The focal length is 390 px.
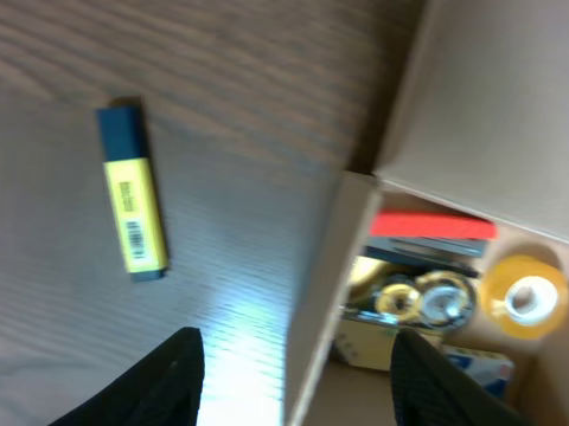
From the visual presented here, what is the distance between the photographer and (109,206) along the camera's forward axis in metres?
0.267

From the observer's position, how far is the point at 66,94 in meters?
0.254

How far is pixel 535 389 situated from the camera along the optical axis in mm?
273

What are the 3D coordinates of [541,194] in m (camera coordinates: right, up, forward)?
(0.114, 0.008, 0.166)

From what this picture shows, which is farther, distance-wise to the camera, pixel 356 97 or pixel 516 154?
pixel 356 97

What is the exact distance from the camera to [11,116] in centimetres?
25.6

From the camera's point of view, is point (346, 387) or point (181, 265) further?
point (181, 265)

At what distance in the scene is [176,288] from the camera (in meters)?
0.277

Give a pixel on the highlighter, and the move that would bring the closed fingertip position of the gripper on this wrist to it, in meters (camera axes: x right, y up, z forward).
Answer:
[132,207], offset (-0.100, 0.037, 0.156)

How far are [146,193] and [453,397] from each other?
22.6 centimetres

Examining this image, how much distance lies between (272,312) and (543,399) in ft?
0.660

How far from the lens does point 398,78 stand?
25.0 centimetres

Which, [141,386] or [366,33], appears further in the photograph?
[366,33]

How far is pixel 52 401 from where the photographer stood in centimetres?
29.4

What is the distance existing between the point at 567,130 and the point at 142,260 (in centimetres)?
24.8

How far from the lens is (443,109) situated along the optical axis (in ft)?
0.533

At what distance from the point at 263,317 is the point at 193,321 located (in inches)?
2.01

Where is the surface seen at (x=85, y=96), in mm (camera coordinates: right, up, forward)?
(-130, 76, 254)
